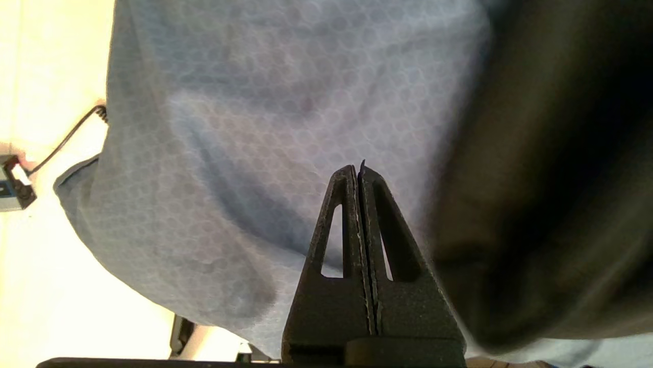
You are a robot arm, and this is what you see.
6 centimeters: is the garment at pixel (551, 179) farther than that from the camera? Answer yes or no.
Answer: Yes
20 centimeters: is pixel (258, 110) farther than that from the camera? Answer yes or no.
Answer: No
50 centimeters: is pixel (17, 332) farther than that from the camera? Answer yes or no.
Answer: Yes
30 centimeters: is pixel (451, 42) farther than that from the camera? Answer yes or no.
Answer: No
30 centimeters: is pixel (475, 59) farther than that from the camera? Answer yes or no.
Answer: No
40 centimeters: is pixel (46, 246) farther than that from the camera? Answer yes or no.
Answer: Yes
